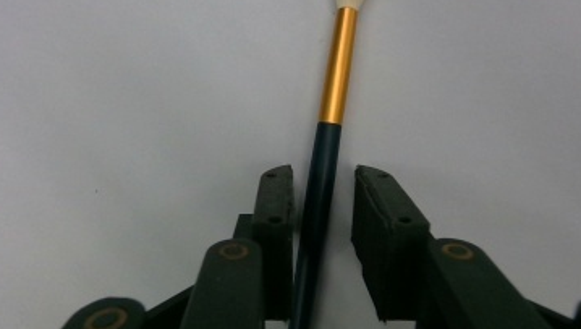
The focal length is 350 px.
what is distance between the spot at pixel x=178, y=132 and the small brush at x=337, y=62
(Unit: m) 0.053
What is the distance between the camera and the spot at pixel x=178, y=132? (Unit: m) 0.111
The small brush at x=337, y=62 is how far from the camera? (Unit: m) 0.106
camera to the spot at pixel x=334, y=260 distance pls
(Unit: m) 0.108
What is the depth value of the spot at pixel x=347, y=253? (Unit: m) 0.108
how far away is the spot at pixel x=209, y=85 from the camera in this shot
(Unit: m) 0.111
